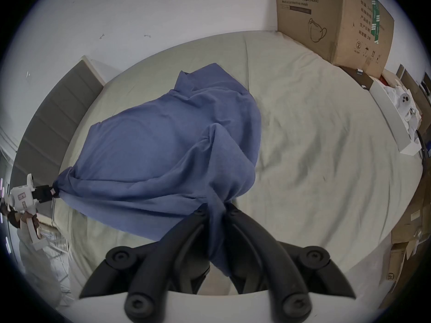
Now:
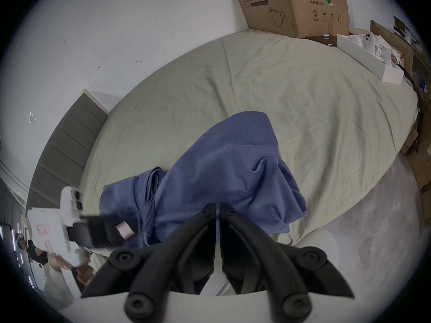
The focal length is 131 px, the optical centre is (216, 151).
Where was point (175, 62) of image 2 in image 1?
[187, 47]
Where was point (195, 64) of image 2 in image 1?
[209, 57]
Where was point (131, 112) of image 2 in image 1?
[125, 97]
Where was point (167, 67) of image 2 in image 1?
[177, 50]
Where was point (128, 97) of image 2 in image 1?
[127, 73]
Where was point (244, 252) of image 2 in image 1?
on the gripper
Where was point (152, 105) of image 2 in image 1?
[148, 99]
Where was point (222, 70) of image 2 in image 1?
[240, 81]
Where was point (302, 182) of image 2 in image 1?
hidden
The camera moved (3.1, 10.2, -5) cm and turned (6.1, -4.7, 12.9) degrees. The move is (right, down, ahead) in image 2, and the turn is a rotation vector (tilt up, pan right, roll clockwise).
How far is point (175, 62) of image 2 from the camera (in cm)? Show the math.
In image 1: (187, 47)
Lens distortion: too large to triangulate
Estimated depth ≈ 72.9 cm
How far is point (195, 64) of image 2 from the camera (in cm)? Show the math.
In image 1: (209, 57)
Lens distortion: too large to triangulate
Estimated depth ≈ 52.8 cm
